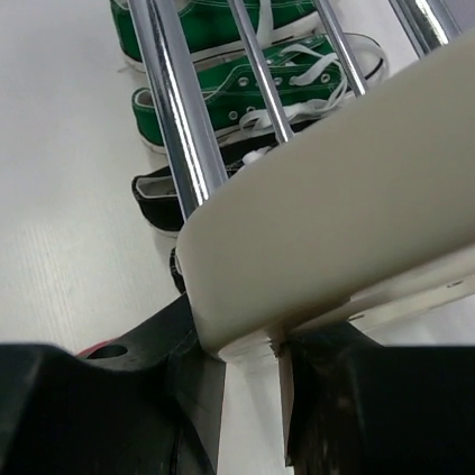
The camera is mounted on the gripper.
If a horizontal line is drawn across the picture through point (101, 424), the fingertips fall above it.
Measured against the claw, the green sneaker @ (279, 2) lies right.
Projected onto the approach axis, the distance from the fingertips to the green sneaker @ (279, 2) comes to 34.6 cm.
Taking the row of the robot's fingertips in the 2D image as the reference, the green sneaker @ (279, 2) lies above it.
